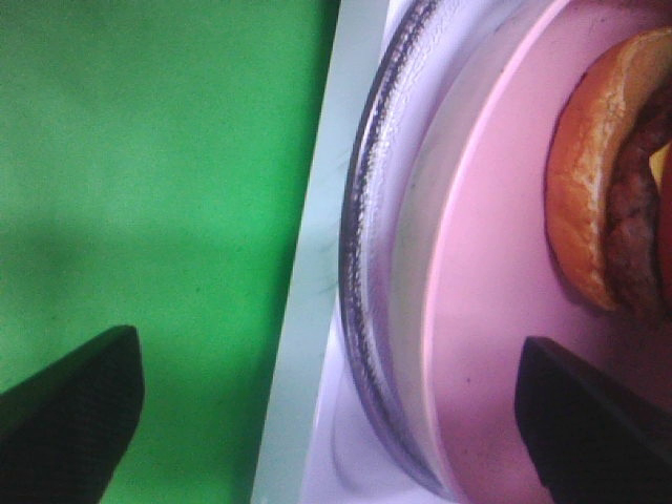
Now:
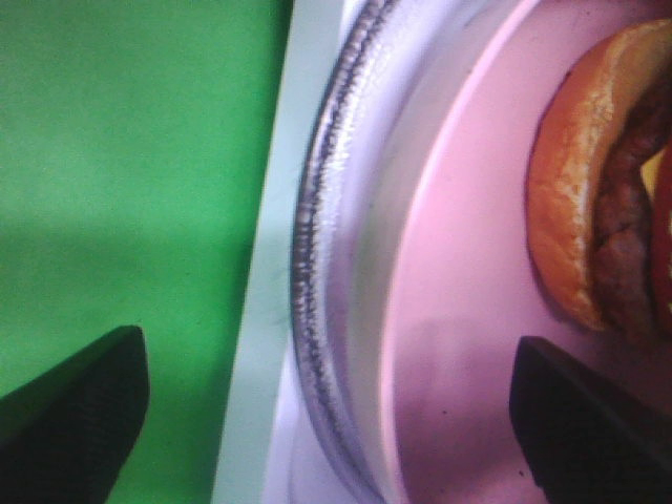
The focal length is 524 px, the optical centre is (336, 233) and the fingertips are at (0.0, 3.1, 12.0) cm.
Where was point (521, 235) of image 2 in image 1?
[540, 222]
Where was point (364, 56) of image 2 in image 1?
[406, 56]
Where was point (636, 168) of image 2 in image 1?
[645, 159]
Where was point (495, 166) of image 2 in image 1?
[517, 157]
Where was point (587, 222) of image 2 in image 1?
[601, 208]
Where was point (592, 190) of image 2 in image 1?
[605, 179]
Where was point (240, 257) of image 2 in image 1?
[287, 250]
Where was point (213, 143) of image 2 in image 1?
[264, 136]
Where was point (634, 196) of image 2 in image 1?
[643, 184]
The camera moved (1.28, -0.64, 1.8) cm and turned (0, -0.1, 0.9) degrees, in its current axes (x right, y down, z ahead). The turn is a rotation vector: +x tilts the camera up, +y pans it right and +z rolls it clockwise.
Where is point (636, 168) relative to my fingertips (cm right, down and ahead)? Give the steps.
In image 1: (645, 159)
Lens distortion: small
With the camera's turn undone = (645, 159) rotated by (0, 0.1, -0.9) degrees = (645, 154)
Parallax in y = 154 - 168 = -14 px
Pixels from centre = 154 - 233 = -79 px
Depth = (focal length * move down - pixels from centre * move ahead) / parallax = (524 * (-0.64) - (-79) * 1.8) / (-14) = (-335.36 - (-142.2)) / (-14) = -193.16 / (-14) = 13.8 cm
Right of the camera = (x - centre x) * depth / focal length = (636 - 336) * 13.8 / 524 = 7.9 cm
Down from the camera = (y - centre y) * depth / focal length = (168 - 233) * 13.8 / 524 = -1.7 cm
From the fingertips = (right, down, depth) - fingertips = (7.9, -1.7, 13.8) - (0.0, 3.1, 12.0) = (7.9, -4.8, 1.8) cm
Between the fingers? no
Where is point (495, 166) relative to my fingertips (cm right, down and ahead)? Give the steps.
In image 1: (517, 157)
Lens distortion: small
With the camera's turn undone = (517, 157) rotated by (0, 0.1, -0.9) degrees = (517, 154)
Parallax in x = 517 - 495 = 22 px
Pixels from centre = 517 - 336 = 181 px
Depth = (focal length * move right - pixels from centre * move ahead) / parallax = (524 * 1.28 - 181 * 1.8) / 22 = (670.72 - 325.8) / 22 = 344.92 / 22 = 15.7 cm
Right of the camera = (x - centre x) * depth / focal length = (495 - 336) * 15.7 / 524 = 4.8 cm
Down from the camera = (y - centre y) * depth / focal length = (166 - 233) * 15.7 / 524 = -2.0 cm
From the fingertips = (right, down, depth) - fingertips = (4.8, -2.0, 15.7) - (0.0, 3.1, 12.0) = (4.8, -5.1, 3.7) cm
Between the fingers? no
